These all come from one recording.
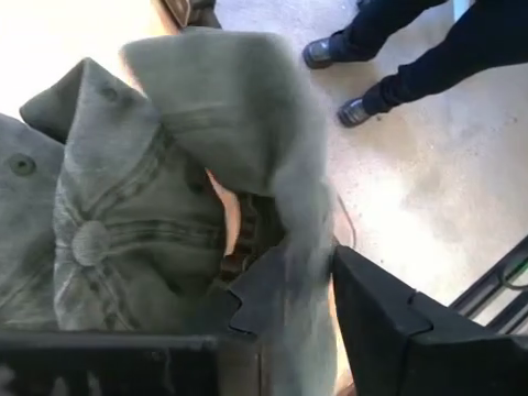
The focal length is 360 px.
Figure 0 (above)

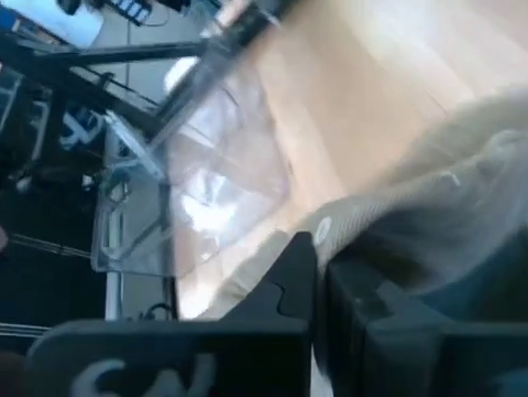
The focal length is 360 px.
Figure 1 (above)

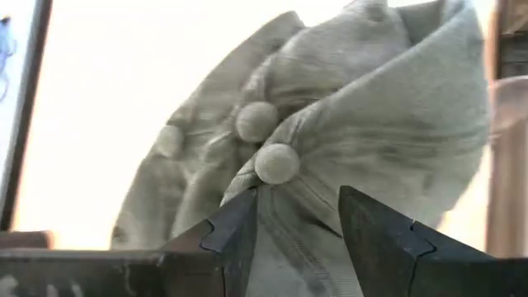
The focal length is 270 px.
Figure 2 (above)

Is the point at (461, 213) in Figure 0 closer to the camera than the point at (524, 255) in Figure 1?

no

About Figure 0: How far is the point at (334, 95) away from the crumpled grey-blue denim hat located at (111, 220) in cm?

124.4

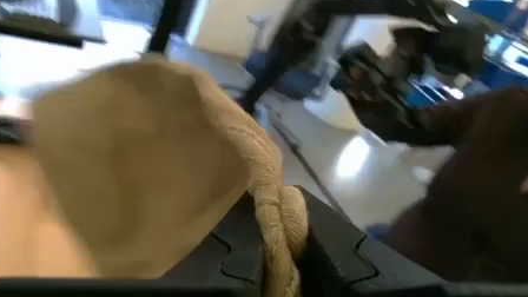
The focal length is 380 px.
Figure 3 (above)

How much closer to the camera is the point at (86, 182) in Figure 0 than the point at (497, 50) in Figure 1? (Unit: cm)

15.8

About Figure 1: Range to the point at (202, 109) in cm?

65.2

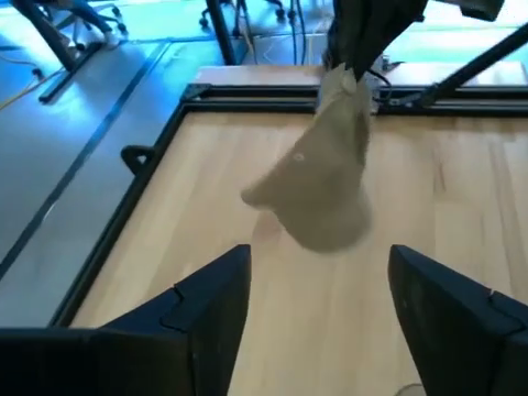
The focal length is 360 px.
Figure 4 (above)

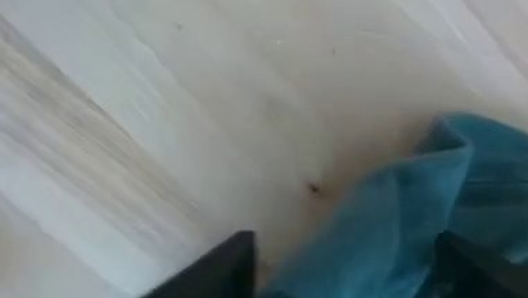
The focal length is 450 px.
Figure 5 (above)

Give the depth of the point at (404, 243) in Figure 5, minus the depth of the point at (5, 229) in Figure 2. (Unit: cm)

-37.3

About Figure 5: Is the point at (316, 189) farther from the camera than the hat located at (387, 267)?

yes

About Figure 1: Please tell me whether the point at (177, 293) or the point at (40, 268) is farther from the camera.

point at (40, 268)

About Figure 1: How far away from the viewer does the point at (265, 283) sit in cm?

7.4

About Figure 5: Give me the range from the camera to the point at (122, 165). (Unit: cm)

14.8

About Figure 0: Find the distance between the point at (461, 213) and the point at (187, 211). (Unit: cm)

153.3

